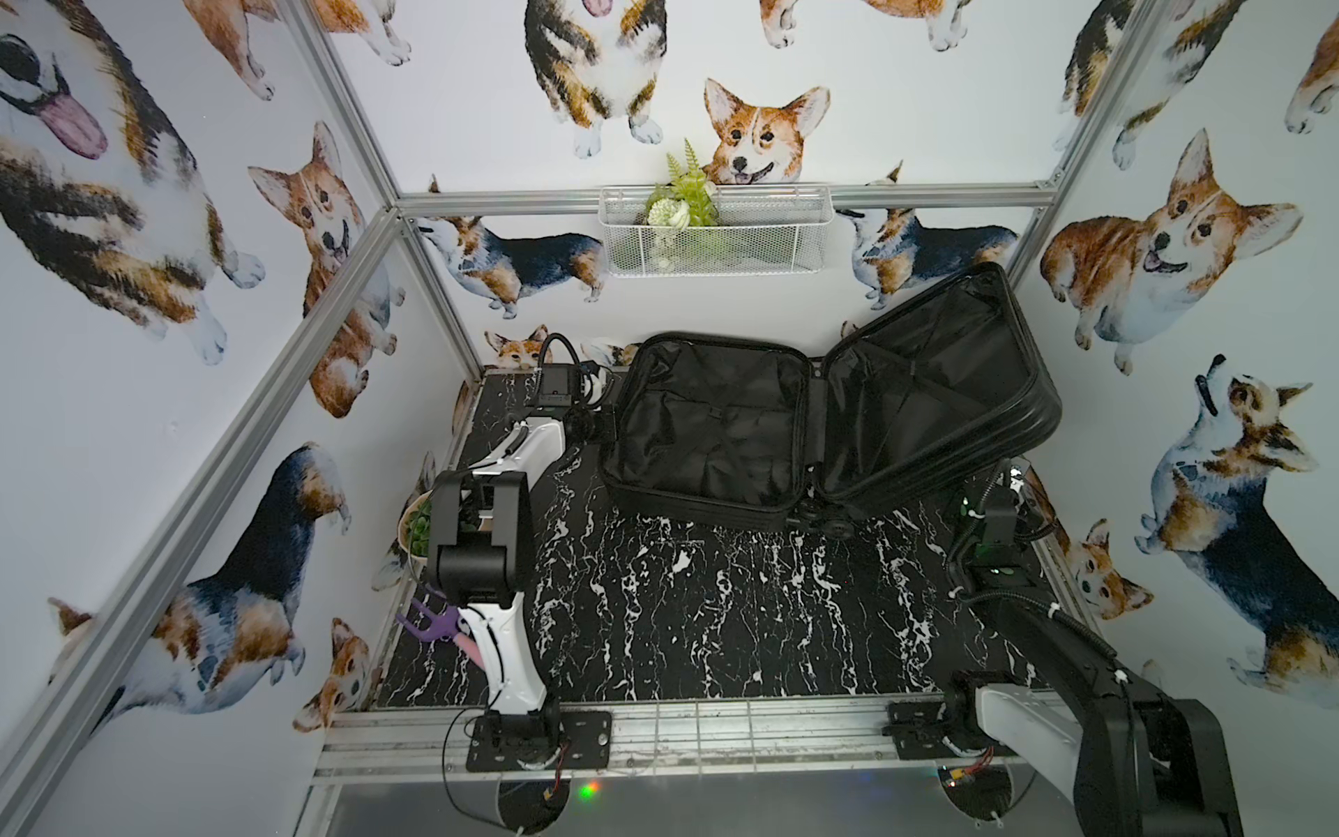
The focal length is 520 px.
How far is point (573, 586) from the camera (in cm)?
90.4
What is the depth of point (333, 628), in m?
0.78
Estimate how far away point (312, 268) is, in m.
0.75
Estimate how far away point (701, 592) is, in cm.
89.5
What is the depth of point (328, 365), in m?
0.77
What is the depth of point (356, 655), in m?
0.84
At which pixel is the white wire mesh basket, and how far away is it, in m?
(640, 240), 0.876 m
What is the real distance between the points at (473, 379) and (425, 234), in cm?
36.8
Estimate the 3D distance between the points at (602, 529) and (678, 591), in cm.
18.8
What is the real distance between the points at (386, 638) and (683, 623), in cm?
51.6
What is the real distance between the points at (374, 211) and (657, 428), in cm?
63.8
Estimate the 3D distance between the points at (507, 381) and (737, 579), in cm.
70.7
